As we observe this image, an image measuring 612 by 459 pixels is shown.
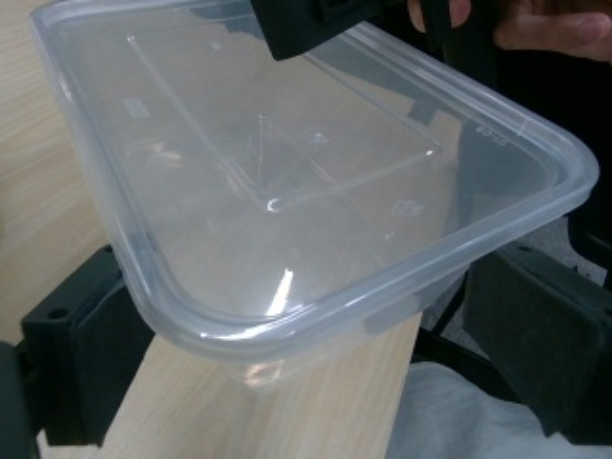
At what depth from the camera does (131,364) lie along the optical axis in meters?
0.081

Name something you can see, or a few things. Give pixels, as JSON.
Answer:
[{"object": "container", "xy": [295, 190]}]

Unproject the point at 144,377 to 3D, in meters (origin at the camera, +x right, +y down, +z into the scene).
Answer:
(-0.067, 0.062, 0.168)

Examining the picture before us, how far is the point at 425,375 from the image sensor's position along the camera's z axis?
31.5 cm

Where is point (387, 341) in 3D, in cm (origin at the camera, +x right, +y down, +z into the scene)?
(4.0, 5.6, 21.0)

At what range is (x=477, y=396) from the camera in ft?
0.987

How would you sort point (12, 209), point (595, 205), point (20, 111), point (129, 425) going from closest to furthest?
1. point (129, 425)
2. point (12, 209)
3. point (20, 111)
4. point (595, 205)

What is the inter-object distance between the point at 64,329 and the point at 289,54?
119 millimetres

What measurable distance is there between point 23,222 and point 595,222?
40.4 centimetres

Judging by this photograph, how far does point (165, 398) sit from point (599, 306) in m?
0.152

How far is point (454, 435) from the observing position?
0.883 feet

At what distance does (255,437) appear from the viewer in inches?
6.45

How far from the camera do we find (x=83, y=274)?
7.4 centimetres

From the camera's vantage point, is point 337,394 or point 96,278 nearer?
point 96,278

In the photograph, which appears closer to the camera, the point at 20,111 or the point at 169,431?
the point at 169,431

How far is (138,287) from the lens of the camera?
0.248 ft

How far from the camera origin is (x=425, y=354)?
39.0cm

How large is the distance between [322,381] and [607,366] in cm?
13.3
